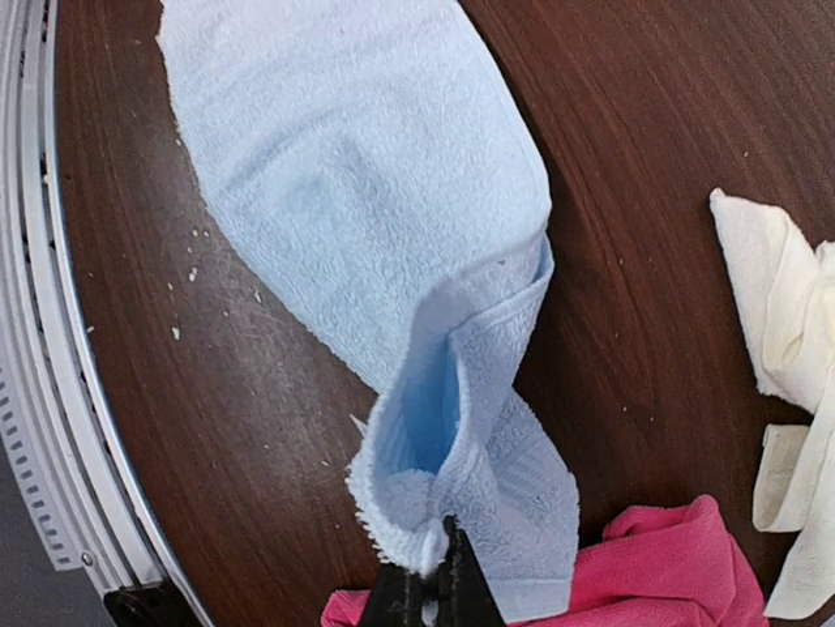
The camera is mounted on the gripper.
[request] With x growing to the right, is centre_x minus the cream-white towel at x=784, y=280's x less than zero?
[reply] yes
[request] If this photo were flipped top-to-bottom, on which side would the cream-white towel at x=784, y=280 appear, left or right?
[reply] right
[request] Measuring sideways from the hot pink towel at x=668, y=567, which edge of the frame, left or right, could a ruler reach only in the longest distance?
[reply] left
